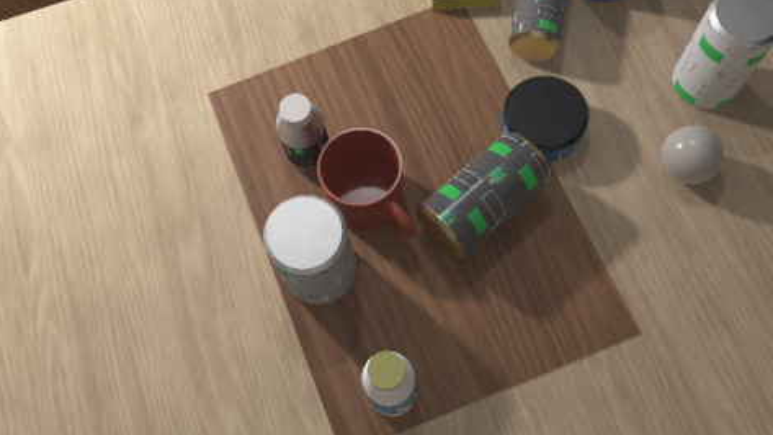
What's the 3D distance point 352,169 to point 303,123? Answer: ~9.7 cm
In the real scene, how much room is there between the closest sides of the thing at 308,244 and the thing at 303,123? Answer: ~6.9 cm
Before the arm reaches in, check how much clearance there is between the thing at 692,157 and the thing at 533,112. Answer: ~7.5 cm
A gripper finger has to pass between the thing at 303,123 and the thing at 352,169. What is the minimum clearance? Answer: ~1.2 cm
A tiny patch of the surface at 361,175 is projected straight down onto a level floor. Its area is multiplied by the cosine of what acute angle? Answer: ~0°
